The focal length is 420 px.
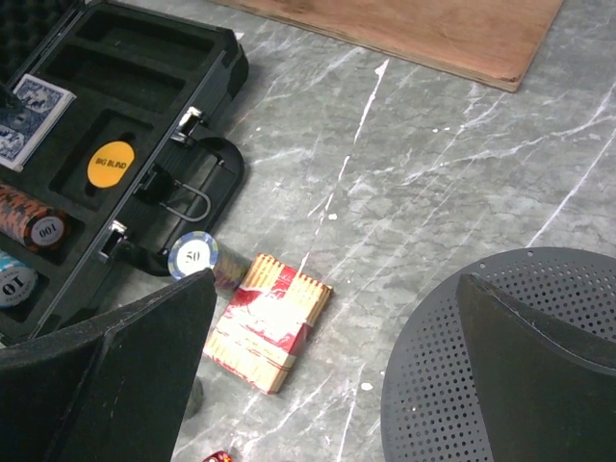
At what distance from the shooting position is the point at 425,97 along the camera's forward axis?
1.260 feet

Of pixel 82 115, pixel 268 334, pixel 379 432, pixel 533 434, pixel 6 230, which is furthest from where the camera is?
pixel 82 115

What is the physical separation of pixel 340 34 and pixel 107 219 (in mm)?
288

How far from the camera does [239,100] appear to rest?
44.6cm

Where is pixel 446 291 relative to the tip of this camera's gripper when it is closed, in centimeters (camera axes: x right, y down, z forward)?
(7.6, 1.9, 10.3)

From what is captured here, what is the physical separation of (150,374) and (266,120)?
351mm

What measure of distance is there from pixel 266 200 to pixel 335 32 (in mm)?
196

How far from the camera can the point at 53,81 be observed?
452 millimetres

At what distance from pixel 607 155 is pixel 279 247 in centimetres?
28.5

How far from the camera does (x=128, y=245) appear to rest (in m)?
0.364

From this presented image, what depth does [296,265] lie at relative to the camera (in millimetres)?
360

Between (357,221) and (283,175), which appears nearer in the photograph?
(357,221)

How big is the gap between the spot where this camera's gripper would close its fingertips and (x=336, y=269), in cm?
20.1

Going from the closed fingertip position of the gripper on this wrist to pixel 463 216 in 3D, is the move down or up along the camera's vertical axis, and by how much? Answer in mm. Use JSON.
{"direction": "up", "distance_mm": 30}

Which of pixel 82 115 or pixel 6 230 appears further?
pixel 82 115

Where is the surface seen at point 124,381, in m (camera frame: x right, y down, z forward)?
(-0.040, 0.033, 0.096)

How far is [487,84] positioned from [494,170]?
0.090 metres

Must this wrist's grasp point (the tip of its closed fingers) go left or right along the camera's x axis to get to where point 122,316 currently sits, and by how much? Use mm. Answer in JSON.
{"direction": "left", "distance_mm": 54}

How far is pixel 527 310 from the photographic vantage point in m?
0.100

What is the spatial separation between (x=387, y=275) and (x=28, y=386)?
11.27 inches

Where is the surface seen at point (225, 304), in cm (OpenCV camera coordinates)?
(-6.9, 6.3, 36.6)

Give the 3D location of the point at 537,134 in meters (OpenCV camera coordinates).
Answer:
(0.198, -0.083, 0.340)

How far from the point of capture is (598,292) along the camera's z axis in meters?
0.227

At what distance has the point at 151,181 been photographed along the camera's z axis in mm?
371

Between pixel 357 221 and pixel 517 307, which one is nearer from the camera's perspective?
pixel 517 307

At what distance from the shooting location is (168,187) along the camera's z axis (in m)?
0.387

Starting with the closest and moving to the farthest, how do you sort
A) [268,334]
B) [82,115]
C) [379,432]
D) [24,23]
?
[379,432]
[268,334]
[82,115]
[24,23]
